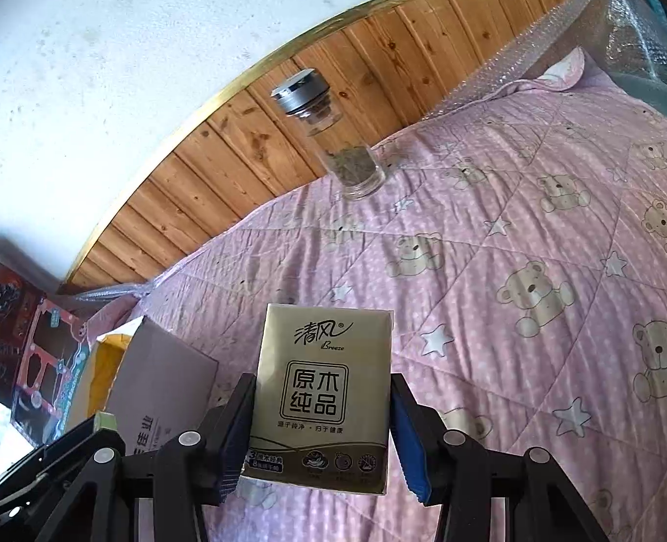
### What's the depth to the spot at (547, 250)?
213 millimeters

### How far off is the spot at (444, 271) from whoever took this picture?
263 millimeters

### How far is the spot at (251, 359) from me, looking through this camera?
325 millimeters

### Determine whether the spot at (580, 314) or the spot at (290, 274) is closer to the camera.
the spot at (580, 314)

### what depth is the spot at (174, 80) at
391 millimeters

